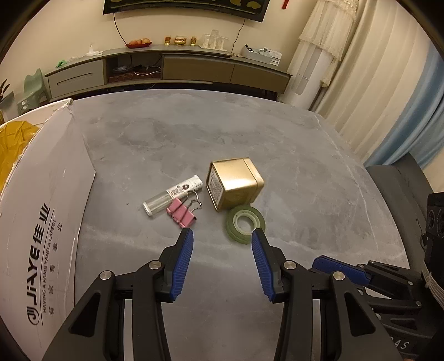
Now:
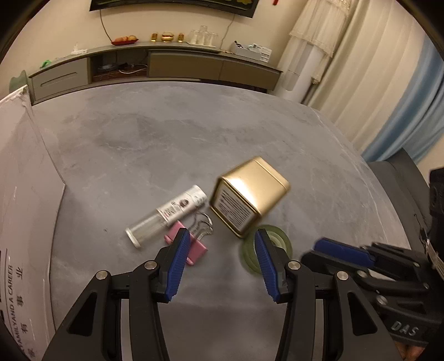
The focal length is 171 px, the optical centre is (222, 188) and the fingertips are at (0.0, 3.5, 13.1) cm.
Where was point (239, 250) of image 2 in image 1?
[222, 222]
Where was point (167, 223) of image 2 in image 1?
[172, 200]
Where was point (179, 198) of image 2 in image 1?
[182, 183]
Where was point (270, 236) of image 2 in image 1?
[248, 214]
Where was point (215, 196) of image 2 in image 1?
[207, 182]
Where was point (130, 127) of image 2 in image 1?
[147, 130]
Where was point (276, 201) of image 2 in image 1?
[255, 190]
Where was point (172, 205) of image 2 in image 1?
[177, 188]
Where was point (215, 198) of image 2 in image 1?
[207, 183]
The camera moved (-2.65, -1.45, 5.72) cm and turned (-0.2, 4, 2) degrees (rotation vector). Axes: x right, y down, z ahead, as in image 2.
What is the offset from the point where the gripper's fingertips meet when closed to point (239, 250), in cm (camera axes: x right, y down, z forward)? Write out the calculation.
Same point in image 1: (222, 222)
Lens distortion: small
Without the rotation = (222, 222) rotated by (0.2, -4, -2) degrees = (211, 222)
Parallax in x = 211 - 239 = -28 px
Pixels from centre = 211 - 222 = -11 px
Depth = (focal length * move right - pixels from centre * move ahead) / parallax = (171 * (-2.65) - (-11) * 5.72) / (-28) = (-453.15 - (-62.92)) / (-28) = -390.23 / (-28) = 13.9 cm
Right of the camera ≈ 1.5 cm
Down from the camera ≈ 5.3 cm
From the fingertips = (right, down, depth) - fingertips = (1.5, 5.3, 13.9) - (0.0, 3.5, 13.1) = (1.5, 1.8, 0.8) cm
Between the fingers? no
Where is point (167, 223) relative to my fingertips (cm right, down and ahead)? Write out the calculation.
Same point in image 1: (172, 200)
Lens distortion: too large to triangulate
Depth by eye ≈ 13.7 cm
Right of the camera ≈ -4.6 cm
Down from the camera ≈ 3.0 cm
From the fingertips = (right, down, depth) - fingertips = (-4.6, 3.0, 13.7) - (0.0, 3.5, 13.1) = (-4.6, -0.5, 0.6) cm
Between the fingers? maybe
